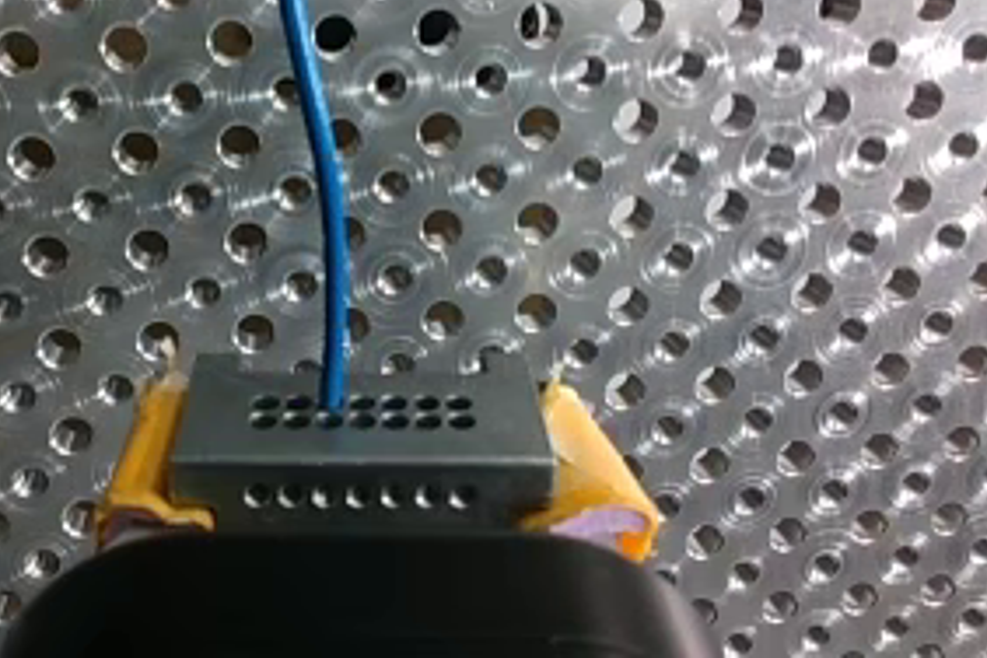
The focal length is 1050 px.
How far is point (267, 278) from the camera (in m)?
0.22
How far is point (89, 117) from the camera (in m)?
0.20
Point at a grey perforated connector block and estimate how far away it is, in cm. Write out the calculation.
Pixel: (421, 460)
Opposite edges: (176, 446), (547, 441)
Apparent span = √((547 - 176)² + (446 - 441)²) = 371 px
True span ≈ 4.0 cm
Depth = focal length · true span / apparent span = 1050 · 4.0 / 371 = 11.3 cm
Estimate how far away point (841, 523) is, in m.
0.25
